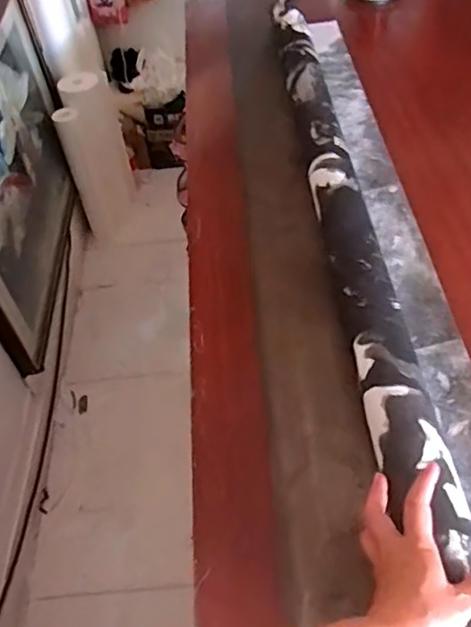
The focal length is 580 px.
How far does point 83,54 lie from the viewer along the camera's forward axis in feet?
6.456

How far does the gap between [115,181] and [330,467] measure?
1.775m

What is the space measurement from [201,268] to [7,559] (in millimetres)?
871

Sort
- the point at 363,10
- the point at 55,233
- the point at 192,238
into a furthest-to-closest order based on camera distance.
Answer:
the point at 55,233 > the point at 363,10 > the point at 192,238

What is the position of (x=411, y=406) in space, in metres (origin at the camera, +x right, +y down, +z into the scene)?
(0.183, 0.097, 0.604)

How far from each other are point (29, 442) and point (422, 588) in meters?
1.241

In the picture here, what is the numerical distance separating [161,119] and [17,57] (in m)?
0.728

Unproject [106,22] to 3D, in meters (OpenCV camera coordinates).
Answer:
(-0.482, -1.084, 2.152)

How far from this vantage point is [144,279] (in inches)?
92.29

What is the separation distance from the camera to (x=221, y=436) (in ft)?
2.228

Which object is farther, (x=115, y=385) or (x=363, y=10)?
(x=115, y=385)

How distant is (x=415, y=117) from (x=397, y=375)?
711 millimetres

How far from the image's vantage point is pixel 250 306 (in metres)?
0.815

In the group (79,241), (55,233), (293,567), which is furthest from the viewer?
(79,241)

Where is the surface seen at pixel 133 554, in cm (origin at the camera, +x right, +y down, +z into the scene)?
(-27.3, 64.7, 155.9)

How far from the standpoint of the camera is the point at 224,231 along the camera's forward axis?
91.6cm

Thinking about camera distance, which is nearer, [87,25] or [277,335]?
[277,335]

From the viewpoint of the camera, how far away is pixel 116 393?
6.481 ft

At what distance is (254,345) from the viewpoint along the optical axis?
2.529 feet

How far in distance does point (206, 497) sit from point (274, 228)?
453 mm

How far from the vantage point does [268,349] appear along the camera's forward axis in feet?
2.502

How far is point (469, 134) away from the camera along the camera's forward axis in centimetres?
110.7

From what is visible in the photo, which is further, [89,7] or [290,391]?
[89,7]
